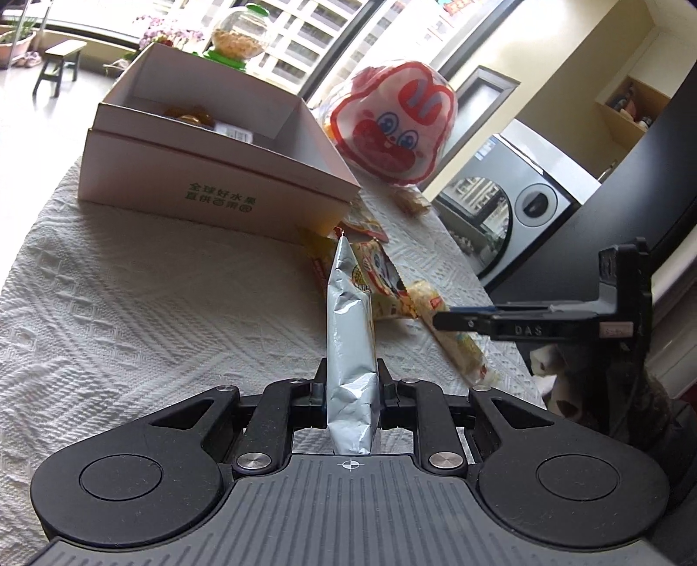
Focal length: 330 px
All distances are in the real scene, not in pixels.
A straight line from the point at [265, 406] to the point at [485, 54] would be 226.8 cm long.
Seen from the camera, the point at [384, 180] lies further off than the point at [211, 405] by about 44.3 cm.
The point at [296, 339] has a depth from the camera of 19.8 cm.
Along the camera's viewing axis, the point at [265, 406] is 8.4 cm out.
Measured point to point, the point at [158, 425] and the point at [211, 405] are 1.7 cm apart.
Of the point at [485, 54] and the point at [333, 124], the one sitting further away is the point at [485, 54].
